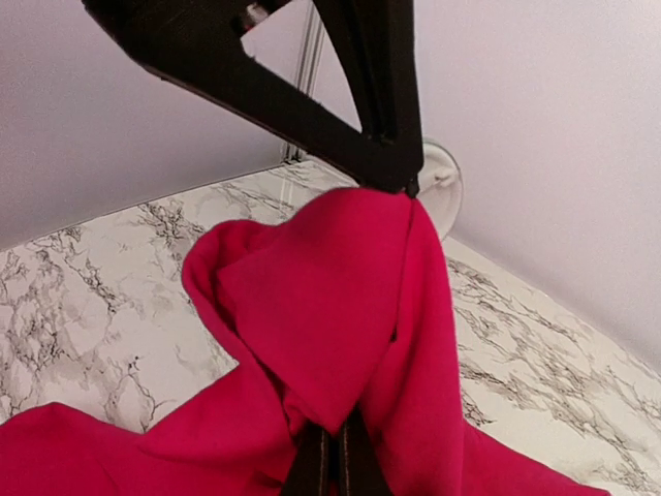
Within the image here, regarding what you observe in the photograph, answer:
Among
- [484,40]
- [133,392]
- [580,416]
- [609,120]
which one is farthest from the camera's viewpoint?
[484,40]

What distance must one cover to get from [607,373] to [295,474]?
495 mm

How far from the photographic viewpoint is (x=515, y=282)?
48.3 cm

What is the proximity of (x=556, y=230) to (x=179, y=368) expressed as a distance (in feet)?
1.737

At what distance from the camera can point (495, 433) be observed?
270mm

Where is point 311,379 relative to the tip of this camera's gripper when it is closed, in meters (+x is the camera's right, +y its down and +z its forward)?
(-0.004, -0.019, -0.011)

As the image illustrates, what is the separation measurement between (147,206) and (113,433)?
350 mm

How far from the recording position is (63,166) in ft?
1.370

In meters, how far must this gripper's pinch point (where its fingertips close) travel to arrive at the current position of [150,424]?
0.207

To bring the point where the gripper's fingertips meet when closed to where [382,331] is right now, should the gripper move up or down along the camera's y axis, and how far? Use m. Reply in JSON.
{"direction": "up", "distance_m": 0.030}

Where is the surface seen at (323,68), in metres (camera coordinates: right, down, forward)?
(0.004, -0.357, 0.662)

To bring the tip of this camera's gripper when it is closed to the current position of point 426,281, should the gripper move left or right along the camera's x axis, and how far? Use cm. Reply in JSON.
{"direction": "right", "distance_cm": 2.7}

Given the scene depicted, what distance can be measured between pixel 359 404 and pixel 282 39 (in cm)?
69.1

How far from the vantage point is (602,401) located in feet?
1.003

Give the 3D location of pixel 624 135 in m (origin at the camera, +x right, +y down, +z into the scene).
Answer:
(0.416, -0.150, 0.350)

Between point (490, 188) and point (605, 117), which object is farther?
point (490, 188)

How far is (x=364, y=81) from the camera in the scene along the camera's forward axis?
0.089 metres

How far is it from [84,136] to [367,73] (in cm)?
50.4

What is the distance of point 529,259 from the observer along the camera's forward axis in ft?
1.656

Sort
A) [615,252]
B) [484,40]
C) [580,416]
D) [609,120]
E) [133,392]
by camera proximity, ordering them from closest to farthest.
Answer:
[133,392] < [580,416] < [609,120] < [615,252] < [484,40]

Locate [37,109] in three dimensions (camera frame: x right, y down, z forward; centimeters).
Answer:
(-38.2, -18.3, 34.7)

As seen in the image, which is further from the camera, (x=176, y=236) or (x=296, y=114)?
(x=176, y=236)

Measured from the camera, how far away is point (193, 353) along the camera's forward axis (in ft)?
0.959

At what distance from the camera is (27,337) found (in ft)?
0.822

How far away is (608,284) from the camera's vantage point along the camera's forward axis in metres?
0.418

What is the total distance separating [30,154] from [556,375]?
0.736 metres

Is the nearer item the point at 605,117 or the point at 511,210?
the point at 605,117
